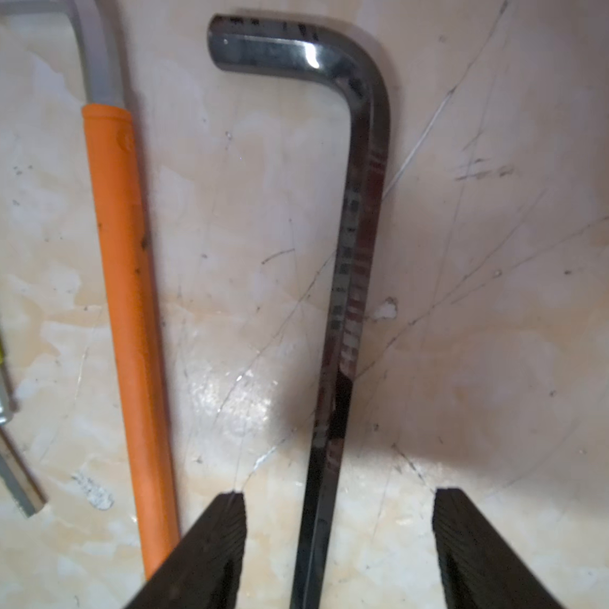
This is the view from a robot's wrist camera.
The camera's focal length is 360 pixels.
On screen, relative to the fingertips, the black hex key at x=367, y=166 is higher.
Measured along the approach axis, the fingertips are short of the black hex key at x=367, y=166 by 3.8 cm.
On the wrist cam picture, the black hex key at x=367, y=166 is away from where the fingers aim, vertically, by 7.9 cm up.
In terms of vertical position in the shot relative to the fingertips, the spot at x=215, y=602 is further down.
